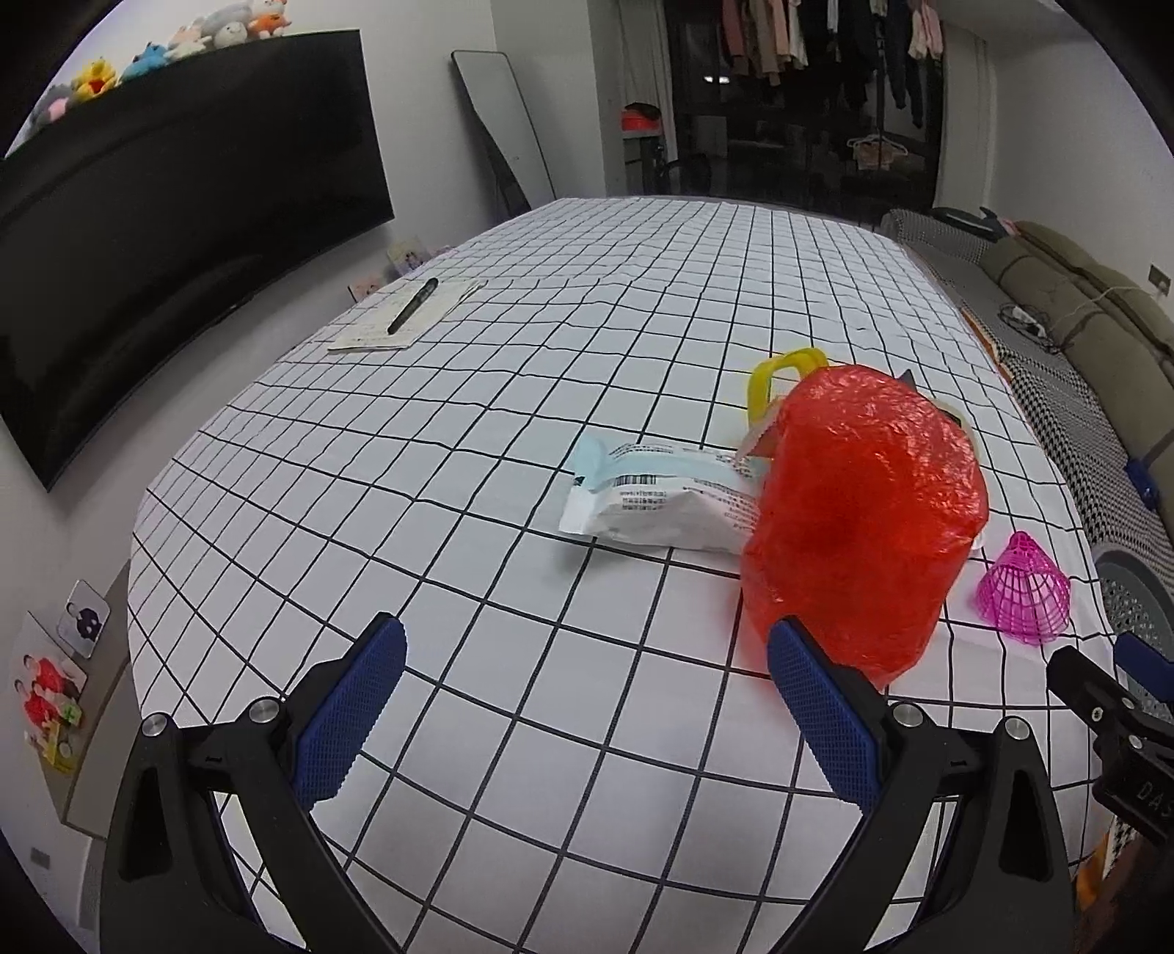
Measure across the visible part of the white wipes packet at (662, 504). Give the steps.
True size ≈ 5.0 cm
Endpoints: (658, 546), (669, 445)
Apparent size = √((669 - 658)² + (546 - 445)²) = 102 px
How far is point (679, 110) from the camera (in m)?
2.557
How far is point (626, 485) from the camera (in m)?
0.205
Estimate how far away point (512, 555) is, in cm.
22.9
